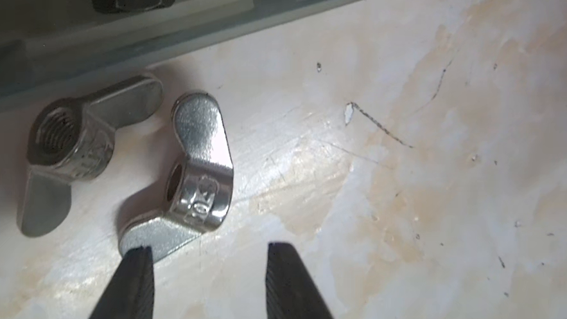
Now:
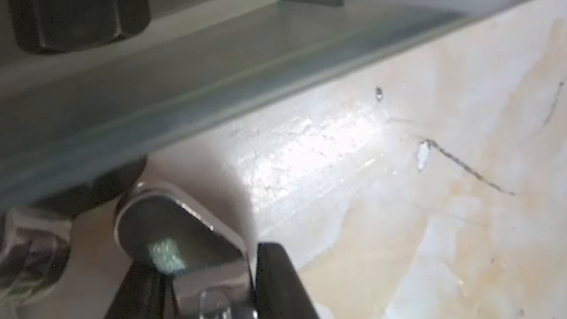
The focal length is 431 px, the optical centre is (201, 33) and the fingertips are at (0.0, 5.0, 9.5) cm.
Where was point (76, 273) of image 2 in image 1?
[110, 175]
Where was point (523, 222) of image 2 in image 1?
[419, 168]
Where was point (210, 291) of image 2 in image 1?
[207, 178]
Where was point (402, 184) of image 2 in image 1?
[333, 133]
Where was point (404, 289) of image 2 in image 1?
[334, 210]
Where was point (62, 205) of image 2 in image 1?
[111, 120]
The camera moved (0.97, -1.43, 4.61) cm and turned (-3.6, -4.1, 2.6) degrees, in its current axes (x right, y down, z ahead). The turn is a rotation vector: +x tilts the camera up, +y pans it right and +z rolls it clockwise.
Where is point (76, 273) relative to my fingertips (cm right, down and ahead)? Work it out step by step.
Match in image 1: (110, 175)
Lens distortion: small
Without the rotation = (110, 175) rotated by (3.6, 4.1, -2.6) degrees = (149, 147)
Shift in y = 147 - 273 = -126 px
Pixels from centre = 147 - 33 = 114 px
Depth = (focal length · move down - pixels from centre · move ahead) / shift = (431 · (-1.43) - 114 · 4.61) / (-126) = (-616.33 - 525.54) / (-126) = -1141.87 / (-126) = 9.1 cm
Right of the camera ≈ -2.6 cm
Down from the camera ≈ 4.7 cm
From the fingertips = (right, down, depth) - fingertips = (-2.6, 4.7, 9.1) - (0.0, 5.0, 9.5) = (-2.6, -0.3, -0.4) cm
Between the fingers? maybe
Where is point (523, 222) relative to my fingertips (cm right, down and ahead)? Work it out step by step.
Match in image 1: (419, 168)
Lens distortion: small
Without the rotation = (419, 168) rotated by (3.6, 4.1, -2.6) degrees = (461, 133)
Shift in y = 133 - 222 = -89 px
Pixels from centre = 133 - 33 = 100 px
Depth = (focal length · move down - pixels from centre · move ahead) / shift = (431 · (-1.43) - 100 · 4.61) / (-89) = (-616.33 - 461) / (-89) = -1077.33 / (-89) = 12.1 cm
Right of the camera ≈ 9.1 cm
Down from the camera ≈ 5.0 cm
From the fingertips = (right, down, depth) - fingertips = (9.1, 5.0, 12.1) - (0.0, 5.0, 9.5) = (9.1, 0.0, 2.6) cm
Between the fingers? no
